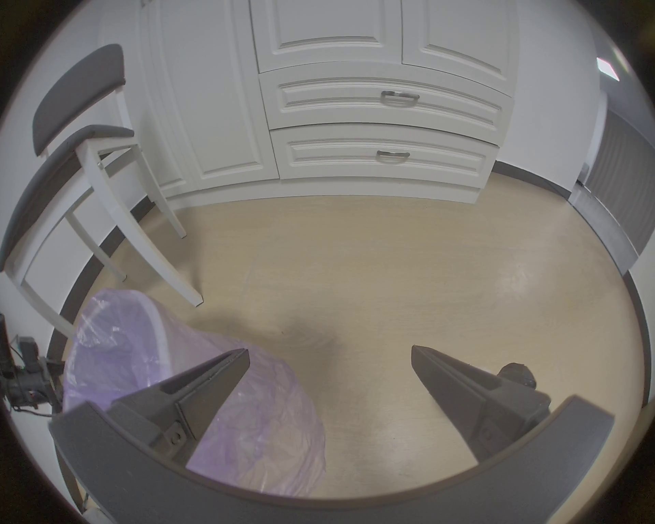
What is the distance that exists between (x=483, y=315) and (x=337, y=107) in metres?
0.662

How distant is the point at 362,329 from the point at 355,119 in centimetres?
56.2

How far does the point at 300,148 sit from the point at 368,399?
2.243 feet

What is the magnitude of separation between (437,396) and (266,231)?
56.8 cm

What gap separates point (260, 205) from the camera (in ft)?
2.165

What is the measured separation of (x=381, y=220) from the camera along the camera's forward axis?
545mm

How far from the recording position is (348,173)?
1.903 feet

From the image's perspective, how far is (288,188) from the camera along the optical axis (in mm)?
655

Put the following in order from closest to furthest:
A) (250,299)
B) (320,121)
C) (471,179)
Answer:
(250,299), (320,121), (471,179)

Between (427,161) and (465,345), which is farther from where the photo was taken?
(427,161)

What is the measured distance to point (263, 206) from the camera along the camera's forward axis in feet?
2.149

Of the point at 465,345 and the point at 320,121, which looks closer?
the point at 465,345

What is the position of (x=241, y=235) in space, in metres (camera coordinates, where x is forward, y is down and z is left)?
(0.546, -0.088, 0.286)

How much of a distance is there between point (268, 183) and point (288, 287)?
0.458 m

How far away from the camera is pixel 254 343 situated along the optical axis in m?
0.321

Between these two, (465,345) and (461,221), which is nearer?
(465,345)

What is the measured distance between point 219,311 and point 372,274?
37.3cm

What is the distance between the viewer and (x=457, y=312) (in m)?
0.326

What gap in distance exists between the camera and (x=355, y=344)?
31.0 centimetres

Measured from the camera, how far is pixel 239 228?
0.575 meters

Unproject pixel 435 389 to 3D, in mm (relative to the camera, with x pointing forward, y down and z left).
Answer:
(64, 60, -51)

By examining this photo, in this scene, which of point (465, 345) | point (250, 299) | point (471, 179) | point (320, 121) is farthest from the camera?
point (471, 179)

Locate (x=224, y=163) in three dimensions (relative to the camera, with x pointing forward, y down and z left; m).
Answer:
(0.564, -0.376, 0.397)
